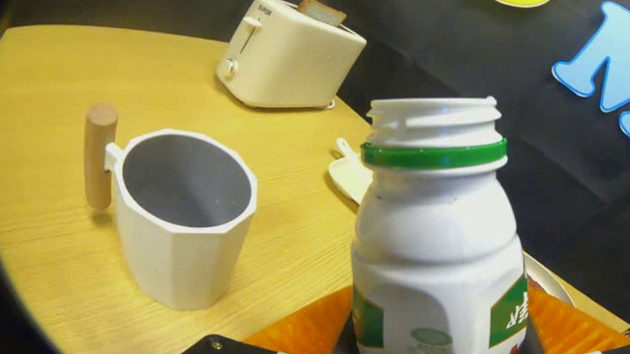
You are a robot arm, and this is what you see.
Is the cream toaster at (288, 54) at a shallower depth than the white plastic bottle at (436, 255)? no
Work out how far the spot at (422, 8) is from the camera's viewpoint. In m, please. 0.692
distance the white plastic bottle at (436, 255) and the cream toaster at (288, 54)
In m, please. 0.460
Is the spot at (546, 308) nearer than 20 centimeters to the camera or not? yes
